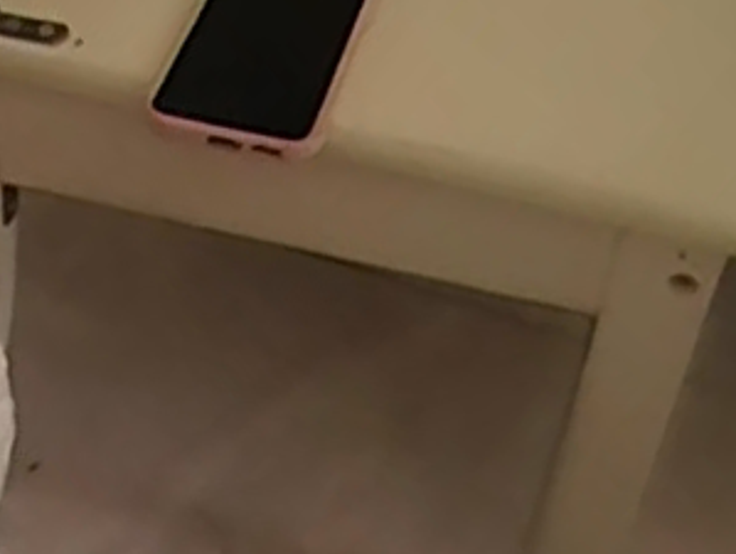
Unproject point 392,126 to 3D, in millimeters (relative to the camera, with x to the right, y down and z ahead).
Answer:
(11, -67, 618)

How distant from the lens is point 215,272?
1077mm

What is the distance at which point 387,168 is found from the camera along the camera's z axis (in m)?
0.63

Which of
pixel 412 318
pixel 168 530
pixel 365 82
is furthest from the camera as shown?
pixel 412 318

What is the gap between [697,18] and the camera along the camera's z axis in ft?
2.08

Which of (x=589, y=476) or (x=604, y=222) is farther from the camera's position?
(x=589, y=476)

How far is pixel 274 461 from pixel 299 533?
57 mm

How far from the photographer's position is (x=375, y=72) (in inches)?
24.91

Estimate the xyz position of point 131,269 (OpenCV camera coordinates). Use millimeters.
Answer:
(-182, -6, 1060)

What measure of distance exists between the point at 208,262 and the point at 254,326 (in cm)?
7.3

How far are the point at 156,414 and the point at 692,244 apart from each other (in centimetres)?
49.0

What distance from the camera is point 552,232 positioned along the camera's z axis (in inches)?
25.34

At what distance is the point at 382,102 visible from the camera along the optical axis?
0.62 metres

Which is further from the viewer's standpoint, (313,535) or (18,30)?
(313,535)

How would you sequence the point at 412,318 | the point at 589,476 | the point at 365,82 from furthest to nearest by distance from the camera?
the point at 412,318 > the point at 589,476 > the point at 365,82

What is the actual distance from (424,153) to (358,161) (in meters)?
0.03

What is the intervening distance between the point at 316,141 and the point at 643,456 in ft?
0.83

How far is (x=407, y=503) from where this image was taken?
99.2 cm

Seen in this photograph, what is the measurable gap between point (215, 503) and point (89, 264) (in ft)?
0.72

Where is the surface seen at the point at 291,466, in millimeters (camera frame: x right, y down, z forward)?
(-55, 135, 994)

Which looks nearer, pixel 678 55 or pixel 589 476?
pixel 678 55

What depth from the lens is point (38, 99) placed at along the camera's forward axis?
647mm

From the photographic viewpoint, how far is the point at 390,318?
3.443 feet
